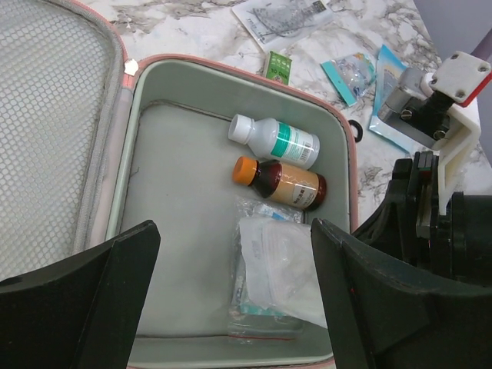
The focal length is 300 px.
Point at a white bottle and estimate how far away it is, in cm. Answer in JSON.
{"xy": [277, 140], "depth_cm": 32.3}
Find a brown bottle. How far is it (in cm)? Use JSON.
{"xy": [280, 182], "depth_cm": 31.3}
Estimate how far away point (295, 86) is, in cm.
42.2
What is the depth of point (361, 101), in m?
0.47
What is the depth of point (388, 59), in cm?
51.6
